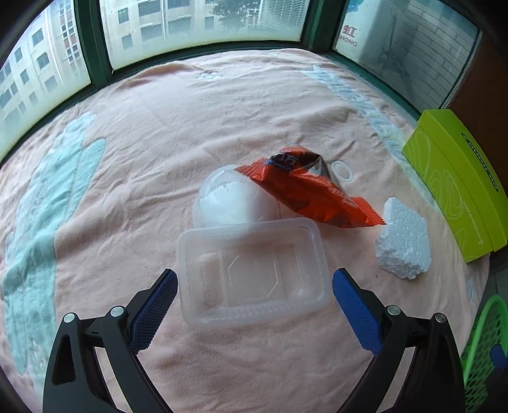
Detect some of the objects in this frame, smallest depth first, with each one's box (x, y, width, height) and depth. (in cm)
- red snack bag: [236, 145, 149, 83]; 11.7 cm
- white styrofoam block: [375, 198, 56, 81]; 12.2 cm
- clear plastic container: [177, 218, 154, 110]; 13.2 cm

